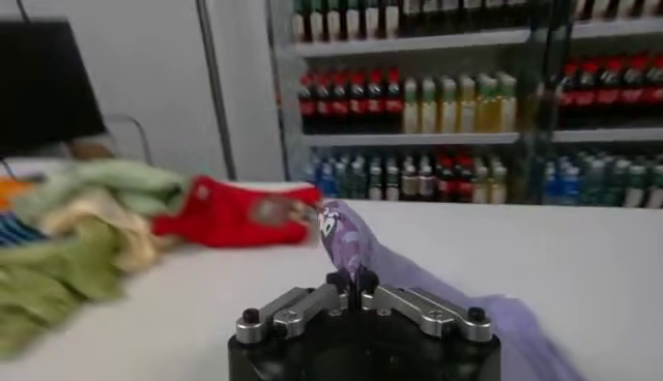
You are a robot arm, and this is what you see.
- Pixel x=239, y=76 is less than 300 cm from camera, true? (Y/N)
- Y
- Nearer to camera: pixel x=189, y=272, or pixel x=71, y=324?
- pixel x=71, y=324
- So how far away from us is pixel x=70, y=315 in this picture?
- 43.7 cm
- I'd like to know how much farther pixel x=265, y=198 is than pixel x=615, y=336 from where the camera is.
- 31.9 cm
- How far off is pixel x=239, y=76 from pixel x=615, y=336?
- 206.5 cm
